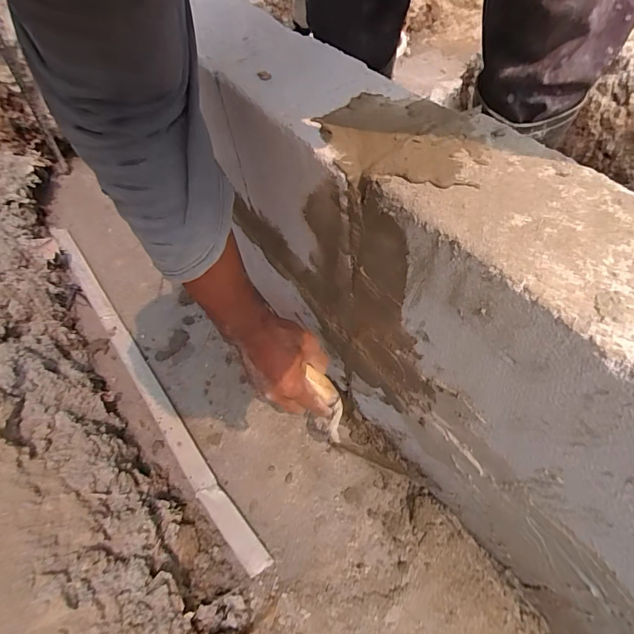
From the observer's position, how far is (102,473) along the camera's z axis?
455mm

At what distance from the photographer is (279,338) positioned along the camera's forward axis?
0.420 metres

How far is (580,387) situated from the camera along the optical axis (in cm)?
19.3

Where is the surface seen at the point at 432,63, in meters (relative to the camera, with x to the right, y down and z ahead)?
(0.350, -0.769, 1.217)

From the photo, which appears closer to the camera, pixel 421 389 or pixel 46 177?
pixel 421 389

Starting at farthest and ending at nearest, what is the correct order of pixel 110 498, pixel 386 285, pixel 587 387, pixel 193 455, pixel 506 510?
pixel 193 455 → pixel 110 498 → pixel 506 510 → pixel 386 285 → pixel 587 387

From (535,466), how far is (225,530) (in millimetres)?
385

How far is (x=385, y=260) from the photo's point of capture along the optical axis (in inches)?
11.03

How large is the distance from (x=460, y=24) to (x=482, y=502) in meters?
1.440

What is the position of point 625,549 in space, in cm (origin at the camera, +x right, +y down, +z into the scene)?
(17.9, 13.5, 23.3)

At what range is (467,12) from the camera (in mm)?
1271

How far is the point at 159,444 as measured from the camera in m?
0.580

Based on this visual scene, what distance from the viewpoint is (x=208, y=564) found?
485mm

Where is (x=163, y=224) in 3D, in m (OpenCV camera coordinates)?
(-0.123, -0.074, 0.321)

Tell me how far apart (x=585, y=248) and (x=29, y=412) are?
566 mm

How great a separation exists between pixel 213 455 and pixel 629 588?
1.569 ft

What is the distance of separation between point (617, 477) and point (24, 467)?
0.505 meters

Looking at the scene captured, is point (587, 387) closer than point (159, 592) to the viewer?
Yes

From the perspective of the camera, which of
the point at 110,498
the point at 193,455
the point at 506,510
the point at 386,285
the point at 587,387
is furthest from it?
the point at 193,455

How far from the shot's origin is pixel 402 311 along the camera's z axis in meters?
0.303

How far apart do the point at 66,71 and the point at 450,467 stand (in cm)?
43.1

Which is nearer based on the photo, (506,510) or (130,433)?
(506,510)

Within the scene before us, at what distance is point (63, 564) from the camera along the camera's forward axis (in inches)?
14.30
